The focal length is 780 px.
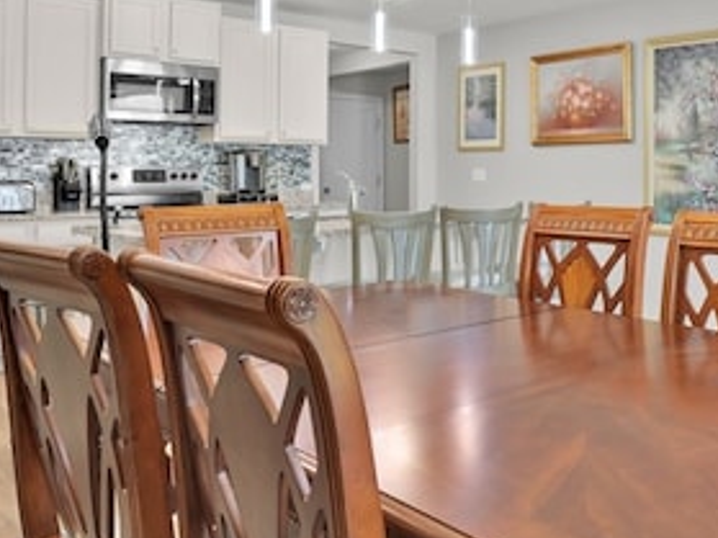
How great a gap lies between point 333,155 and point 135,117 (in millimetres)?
3891

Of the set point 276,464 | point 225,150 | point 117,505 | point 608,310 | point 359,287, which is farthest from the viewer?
point 225,150

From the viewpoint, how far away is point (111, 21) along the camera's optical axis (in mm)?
4983

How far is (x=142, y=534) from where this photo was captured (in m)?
1.17

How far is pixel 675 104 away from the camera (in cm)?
483

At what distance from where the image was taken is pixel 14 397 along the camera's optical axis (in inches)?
60.3

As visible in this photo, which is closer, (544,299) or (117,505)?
(117,505)

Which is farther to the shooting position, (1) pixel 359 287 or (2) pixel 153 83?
(2) pixel 153 83

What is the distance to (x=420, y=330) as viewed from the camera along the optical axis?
6.27ft

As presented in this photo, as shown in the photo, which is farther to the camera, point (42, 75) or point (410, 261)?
point (42, 75)

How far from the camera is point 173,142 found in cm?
571

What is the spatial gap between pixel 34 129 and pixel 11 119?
0.13 m

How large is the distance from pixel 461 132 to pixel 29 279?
5.60 metres

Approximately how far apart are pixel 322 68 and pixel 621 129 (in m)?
2.25

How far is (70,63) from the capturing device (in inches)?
196

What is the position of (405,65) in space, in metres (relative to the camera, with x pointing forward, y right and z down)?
(8.39, 0.53, -2.22)

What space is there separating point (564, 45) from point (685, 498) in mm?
5243

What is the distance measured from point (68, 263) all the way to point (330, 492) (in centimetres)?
54

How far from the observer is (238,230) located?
8.66 feet

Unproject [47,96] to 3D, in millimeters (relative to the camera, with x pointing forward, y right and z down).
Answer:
(4953, -1743, -1028)

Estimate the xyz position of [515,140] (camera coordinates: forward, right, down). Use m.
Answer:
(6.12, 1.28, -1.04)

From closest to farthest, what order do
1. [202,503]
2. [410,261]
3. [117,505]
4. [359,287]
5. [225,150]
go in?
[202,503]
[117,505]
[359,287]
[410,261]
[225,150]

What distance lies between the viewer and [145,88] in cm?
517
